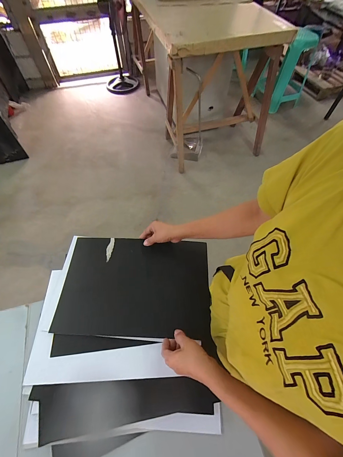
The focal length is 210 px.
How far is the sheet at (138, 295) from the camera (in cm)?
57.3
